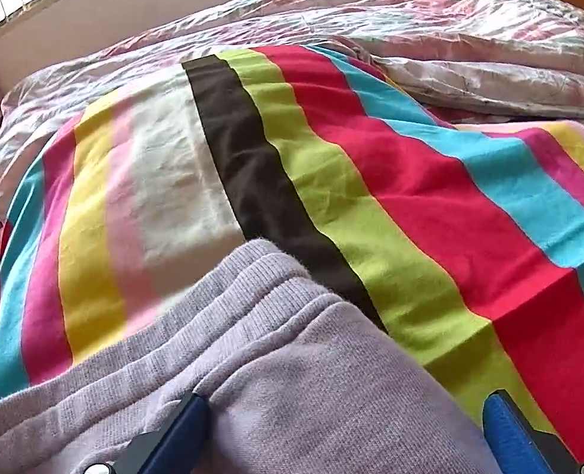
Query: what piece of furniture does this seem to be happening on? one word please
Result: bed
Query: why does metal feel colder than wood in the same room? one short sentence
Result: metal conducts heat away from your skin faster than wood does.
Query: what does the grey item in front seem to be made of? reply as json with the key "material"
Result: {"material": "fabric"}
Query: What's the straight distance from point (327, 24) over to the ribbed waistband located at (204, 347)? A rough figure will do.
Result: The distance is about 1073 mm.
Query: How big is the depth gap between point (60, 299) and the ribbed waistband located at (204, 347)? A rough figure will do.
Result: 86 mm behind.
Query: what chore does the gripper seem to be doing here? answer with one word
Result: folding
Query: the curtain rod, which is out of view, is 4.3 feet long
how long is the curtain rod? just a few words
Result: 4.3 feet long
